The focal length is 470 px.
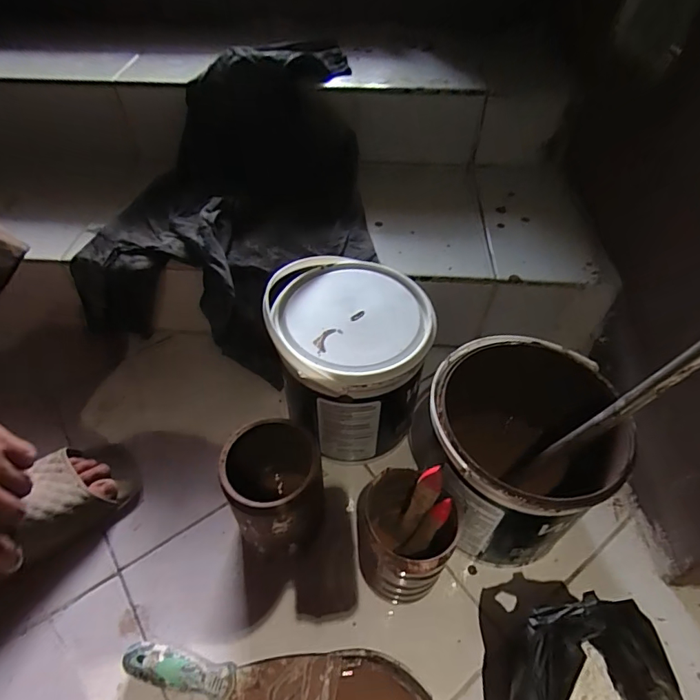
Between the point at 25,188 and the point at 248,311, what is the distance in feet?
2.354

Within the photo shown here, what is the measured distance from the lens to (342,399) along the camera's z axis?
1.626ft

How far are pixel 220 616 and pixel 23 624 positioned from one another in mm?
214

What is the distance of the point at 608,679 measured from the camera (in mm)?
413

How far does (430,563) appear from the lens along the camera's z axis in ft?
1.307

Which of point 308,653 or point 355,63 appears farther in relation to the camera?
point 355,63

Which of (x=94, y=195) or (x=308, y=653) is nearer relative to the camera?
(x=308, y=653)

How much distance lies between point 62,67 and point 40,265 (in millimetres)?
441

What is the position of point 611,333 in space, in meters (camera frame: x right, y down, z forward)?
(0.378, -0.023, 0.674)

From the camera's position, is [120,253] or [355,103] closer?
[120,253]

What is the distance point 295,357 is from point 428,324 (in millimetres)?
152

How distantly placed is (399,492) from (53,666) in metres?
0.394

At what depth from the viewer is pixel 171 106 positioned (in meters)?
0.867

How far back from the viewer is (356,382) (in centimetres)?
46.7

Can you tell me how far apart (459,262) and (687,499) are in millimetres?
393

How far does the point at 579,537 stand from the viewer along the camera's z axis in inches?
21.65

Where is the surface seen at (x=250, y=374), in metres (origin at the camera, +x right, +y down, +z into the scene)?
(-0.154, 0.038, 0.720)

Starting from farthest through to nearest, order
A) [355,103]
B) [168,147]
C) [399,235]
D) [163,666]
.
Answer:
[168,147] → [355,103] → [399,235] → [163,666]

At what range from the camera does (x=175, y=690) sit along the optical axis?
449 millimetres

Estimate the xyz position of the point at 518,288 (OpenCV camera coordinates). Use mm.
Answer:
(239, -88, 662)

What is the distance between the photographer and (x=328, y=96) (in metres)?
0.827

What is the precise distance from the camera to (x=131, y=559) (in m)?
0.539

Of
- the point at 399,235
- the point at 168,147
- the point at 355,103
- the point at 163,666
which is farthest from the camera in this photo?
the point at 168,147
